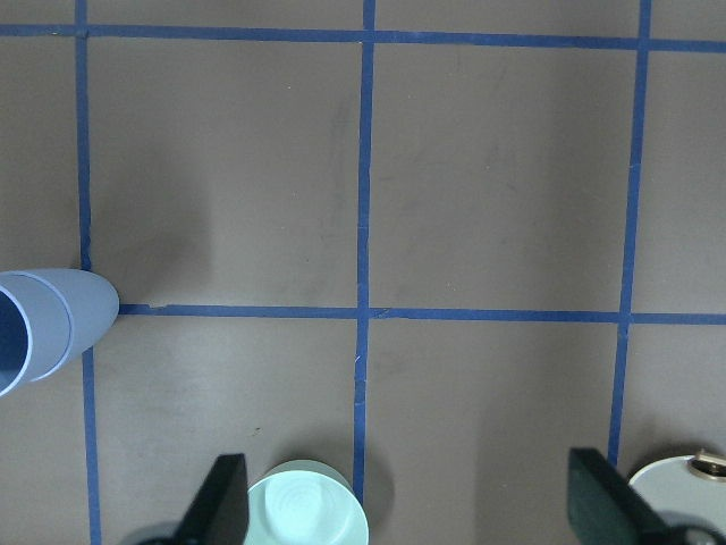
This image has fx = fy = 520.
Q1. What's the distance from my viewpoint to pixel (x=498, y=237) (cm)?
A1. About 46.4 cm from the camera.

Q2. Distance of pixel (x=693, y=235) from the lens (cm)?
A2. Roughly 46.7 cm.

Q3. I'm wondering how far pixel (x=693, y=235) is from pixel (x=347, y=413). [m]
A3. Approximately 0.350 m.

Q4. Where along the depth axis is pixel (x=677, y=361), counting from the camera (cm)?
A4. The depth is 48.0 cm.

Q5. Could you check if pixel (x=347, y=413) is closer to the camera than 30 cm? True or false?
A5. false

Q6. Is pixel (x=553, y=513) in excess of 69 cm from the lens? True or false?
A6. false

